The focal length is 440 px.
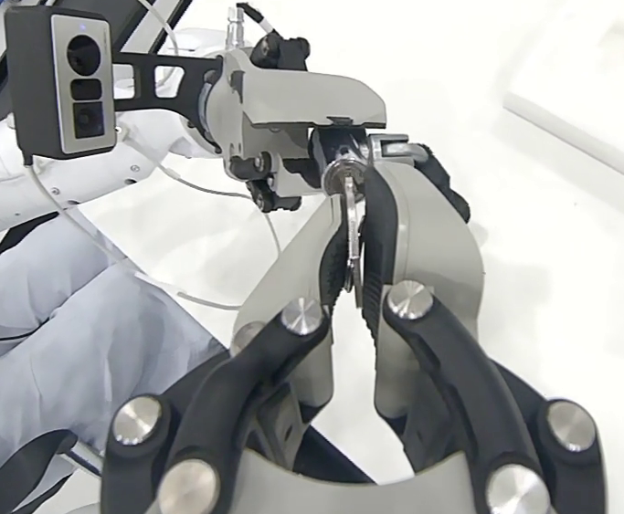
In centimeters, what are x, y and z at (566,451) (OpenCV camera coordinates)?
(3.8, 3.0, 6.4)

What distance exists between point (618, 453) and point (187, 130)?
17.88 inches

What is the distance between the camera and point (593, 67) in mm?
370

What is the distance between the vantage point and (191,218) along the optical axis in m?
0.587

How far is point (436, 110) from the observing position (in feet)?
1.543

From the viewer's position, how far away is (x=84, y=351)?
0.707 m

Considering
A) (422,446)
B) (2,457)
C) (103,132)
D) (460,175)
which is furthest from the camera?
(2,457)

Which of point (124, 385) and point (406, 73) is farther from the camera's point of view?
point (124, 385)

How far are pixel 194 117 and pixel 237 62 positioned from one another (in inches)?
3.30

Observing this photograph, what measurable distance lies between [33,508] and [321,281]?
100.9 centimetres

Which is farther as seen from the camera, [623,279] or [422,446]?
[623,279]

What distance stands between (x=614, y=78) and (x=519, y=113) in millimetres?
97

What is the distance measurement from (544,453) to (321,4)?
0.608 metres

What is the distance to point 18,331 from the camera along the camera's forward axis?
781 millimetres

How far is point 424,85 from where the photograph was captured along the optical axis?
479 millimetres

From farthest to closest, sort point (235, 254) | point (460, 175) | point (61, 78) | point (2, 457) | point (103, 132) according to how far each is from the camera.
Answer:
point (2, 457)
point (235, 254)
point (460, 175)
point (103, 132)
point (61, 78)

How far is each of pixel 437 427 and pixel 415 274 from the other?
0.032 meters

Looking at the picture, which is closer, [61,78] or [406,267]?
[406,267]

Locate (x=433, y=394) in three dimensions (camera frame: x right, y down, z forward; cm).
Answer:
(2.1, 2.5, 8.0)

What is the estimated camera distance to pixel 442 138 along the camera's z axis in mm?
464

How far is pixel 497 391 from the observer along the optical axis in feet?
0.229

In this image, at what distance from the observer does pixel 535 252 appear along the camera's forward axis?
1.358 feet

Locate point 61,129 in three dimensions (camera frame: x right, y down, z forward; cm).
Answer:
(-11.6, -5.8, 20.4)
